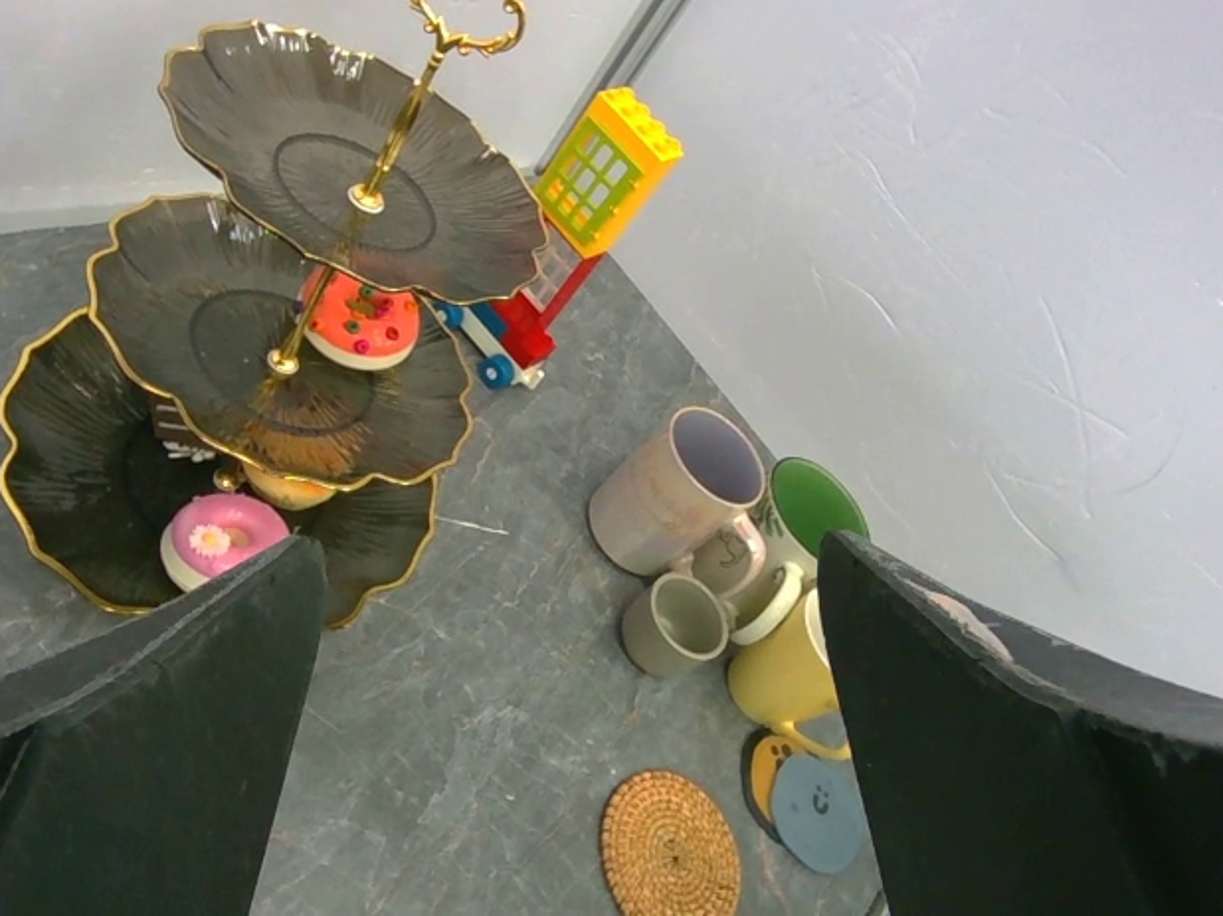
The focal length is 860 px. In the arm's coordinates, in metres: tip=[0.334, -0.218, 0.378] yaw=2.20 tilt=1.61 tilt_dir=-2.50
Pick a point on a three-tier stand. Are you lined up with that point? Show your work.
Three-tier stand: pixel (260, 127)
Spot straight below the gripper: below the picture
Offset right in the picture: about -0.086 m
Offset up in the picture: about 0.257 m
Picture right, in the arm's axes = (cos(yaw), sin(yaw)) = (cos(2.20), sin(2.20)) = (-0.589, 0.808)
Picture up, in the arm's axes = (-sin(yaw), cos(yaw)) = (-0.808, -0.589)
Move = offset right * picture right + offset up * picture up = -0.086 * (-0.589, 0.808) + 0.257 * (-0.808, -0.589) = (-0.157, -0.221) m
New position = tip + move = (0.334, -0.218) + (-0.157, -0.221) = (0.177, -0.439) m
Distance to move = sqrt((-0.157)^2 + (-0.221)^2) = 0.271 m
Lined up (within 0.02 m)? 0.271 >= 0.02, so no
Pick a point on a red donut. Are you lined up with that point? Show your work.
Red donut: pixel (365, 321)
Spot straight below the gripper: below the picture
Offset right in the picture: about -0.009 m
Offset up in the picture: about 0.275 m
Picture right, in the arm's axes = (cos(yaw), sin(yaw)) = (cos(2.20), sin(2.20)) = (-0.589, 0.808)
Picture up, in the arm's axes = (-sin(yaw), cos(yaw)) = (-0.808, -0.589)
Move = offset right * picture right + offset up * picture up = -0.009 * (-0.589, 0.808) + 0.275 * (-0.808, -0.589) = (-0.217, -0.169) m
New position = tip + move = (0.334, -0.218) + (-0.217, -0.169) = (0.117, -0.387) m
Distance to move = sqrt((-0.217)^2 + (-0.169)^2) = 0.275 m
Lined up (within 0.02 m)? 0.275 >= 0.02, so no
